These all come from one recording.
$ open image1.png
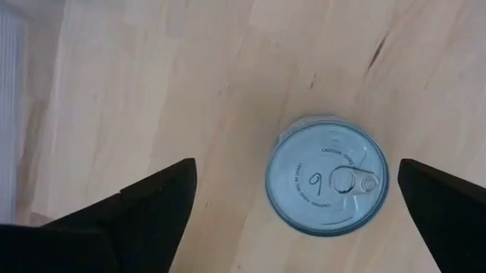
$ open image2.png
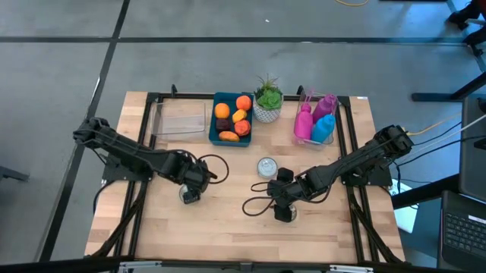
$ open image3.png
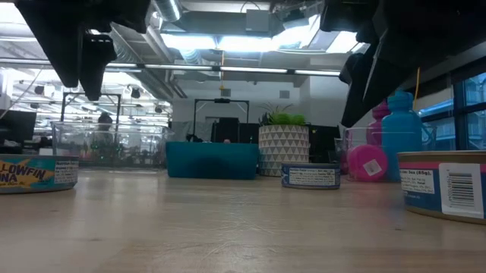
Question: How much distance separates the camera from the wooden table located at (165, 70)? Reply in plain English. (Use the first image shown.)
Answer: About 215 millimeters from the camera.

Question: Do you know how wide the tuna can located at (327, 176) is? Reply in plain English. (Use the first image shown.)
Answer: Best guess: 81 millimeters.

